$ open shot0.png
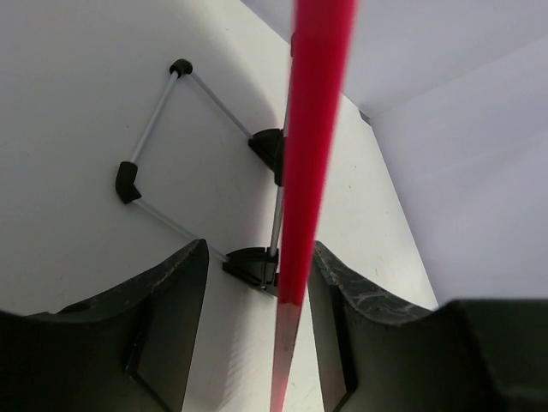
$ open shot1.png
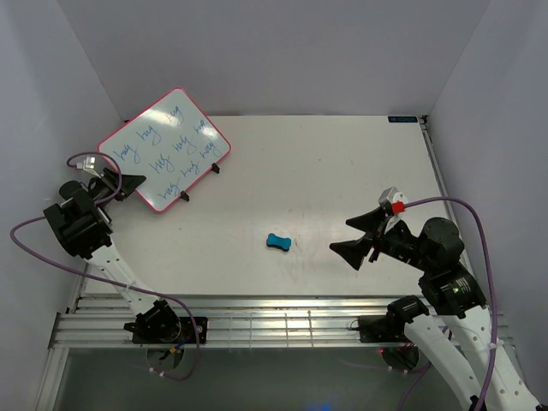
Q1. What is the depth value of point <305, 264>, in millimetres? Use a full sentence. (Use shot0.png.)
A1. The camera depth at point <305, 264> is 67mm.

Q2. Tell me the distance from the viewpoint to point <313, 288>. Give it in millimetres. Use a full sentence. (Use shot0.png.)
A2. The camera is separated from point <313, 288> by 124mm.

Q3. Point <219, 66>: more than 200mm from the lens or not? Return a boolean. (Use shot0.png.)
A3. True

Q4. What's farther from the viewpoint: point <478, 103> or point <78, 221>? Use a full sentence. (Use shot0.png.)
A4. From the camera's viewpoint, the farther of point <478, 103> and point <78, 221> is point <478, 103>.

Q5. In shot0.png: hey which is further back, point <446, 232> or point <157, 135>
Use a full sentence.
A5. Of point <446, 232> and point <157, 135>, the camera is farther from point <446, 232>.

